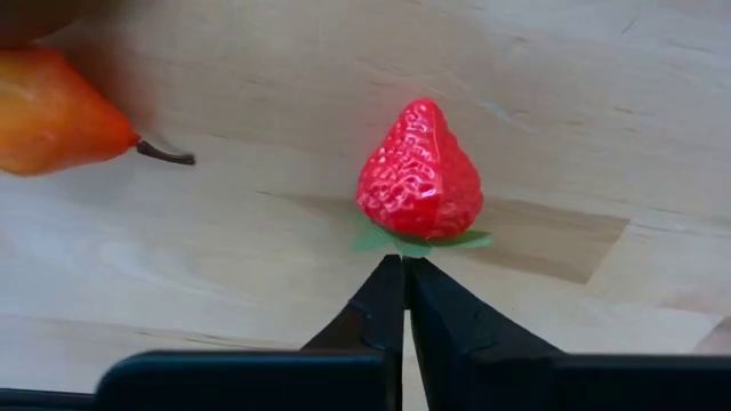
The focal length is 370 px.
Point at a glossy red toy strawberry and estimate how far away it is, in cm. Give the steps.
Pixel: (419, 171)
Endpoints: (380, 144), (478, 214)
Size in the image = √((478 - 380)² + (214 - 144)²) = 120 px
True size ≈ 3.2 cm
Depth = focal length × true size / size in the image = 370 × 3.2 / 120 = 9.9 cm
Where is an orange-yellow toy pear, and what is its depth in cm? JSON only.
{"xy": [57, 120], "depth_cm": 8.1}
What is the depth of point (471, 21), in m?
0.093
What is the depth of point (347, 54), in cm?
9.6
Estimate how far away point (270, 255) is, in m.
0.135
